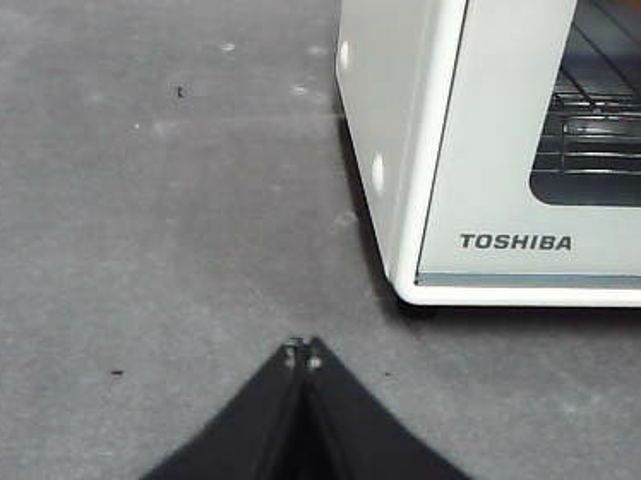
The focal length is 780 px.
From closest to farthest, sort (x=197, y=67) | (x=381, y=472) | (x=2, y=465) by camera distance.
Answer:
(x=381, y=472)
(x=2, y=465)
(x=197, y=67)

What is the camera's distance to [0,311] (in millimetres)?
306

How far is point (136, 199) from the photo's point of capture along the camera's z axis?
0.38 meters

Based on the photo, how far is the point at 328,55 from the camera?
0.55 m

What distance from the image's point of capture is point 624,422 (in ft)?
0.94

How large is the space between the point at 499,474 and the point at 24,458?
154 millimetres

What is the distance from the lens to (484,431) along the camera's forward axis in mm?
277

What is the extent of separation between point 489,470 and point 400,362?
5.3 cm

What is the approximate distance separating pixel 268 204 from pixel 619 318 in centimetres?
16.7

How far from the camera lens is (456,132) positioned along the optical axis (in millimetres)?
252

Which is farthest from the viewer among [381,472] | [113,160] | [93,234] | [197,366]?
[113,160]

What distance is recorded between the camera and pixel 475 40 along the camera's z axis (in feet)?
0.77

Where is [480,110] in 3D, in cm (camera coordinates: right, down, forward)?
(5.1, -4.1, 24.8)

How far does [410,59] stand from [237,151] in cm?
18.1

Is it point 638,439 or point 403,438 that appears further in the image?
point 638,439

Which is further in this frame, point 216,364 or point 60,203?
point 60,203

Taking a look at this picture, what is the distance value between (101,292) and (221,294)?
4.9cm

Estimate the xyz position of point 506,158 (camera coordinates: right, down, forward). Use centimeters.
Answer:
(6.2, -2.7, 26.0)

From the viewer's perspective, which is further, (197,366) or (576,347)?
(576,347)

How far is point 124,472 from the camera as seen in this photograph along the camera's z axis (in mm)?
251

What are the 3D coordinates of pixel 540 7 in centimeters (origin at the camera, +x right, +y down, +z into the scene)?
(6.5, -6.8, 22.8)

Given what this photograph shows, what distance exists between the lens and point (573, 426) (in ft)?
0.93

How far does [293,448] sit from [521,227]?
189mm
